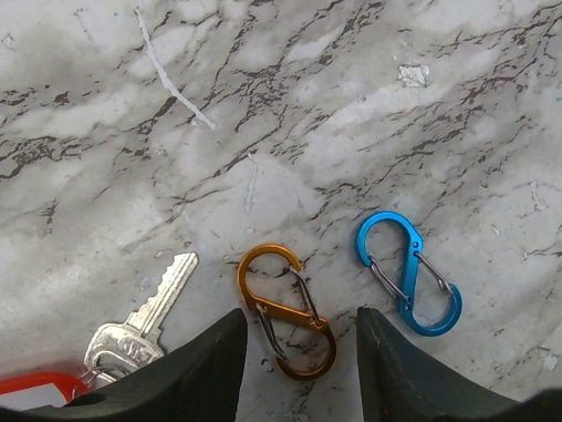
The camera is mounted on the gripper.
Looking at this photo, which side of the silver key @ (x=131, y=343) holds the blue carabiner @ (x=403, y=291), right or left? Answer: Right
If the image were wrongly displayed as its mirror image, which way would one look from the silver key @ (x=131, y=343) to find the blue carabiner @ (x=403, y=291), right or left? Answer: Left
